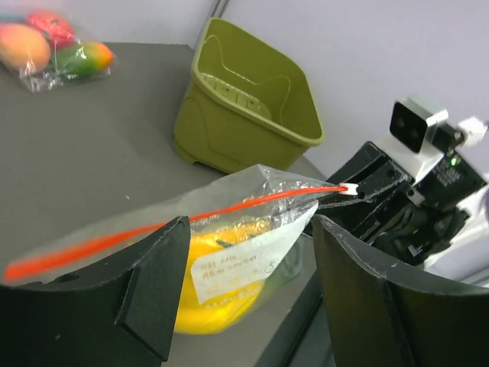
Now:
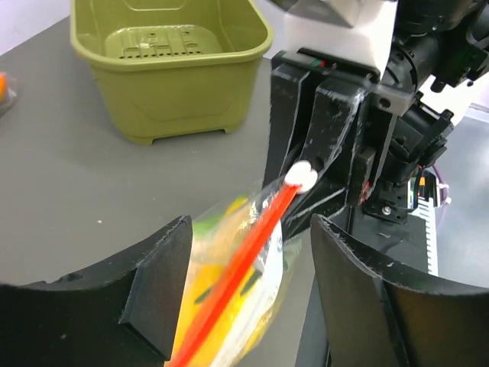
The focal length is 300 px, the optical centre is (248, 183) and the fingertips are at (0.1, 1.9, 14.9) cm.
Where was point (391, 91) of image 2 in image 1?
[416, 190]
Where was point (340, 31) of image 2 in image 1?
[408, 153]
